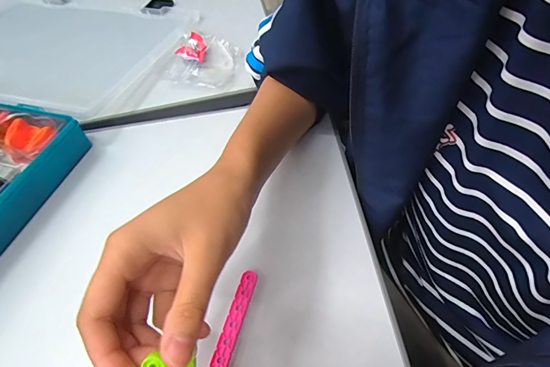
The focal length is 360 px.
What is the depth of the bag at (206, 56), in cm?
46.9
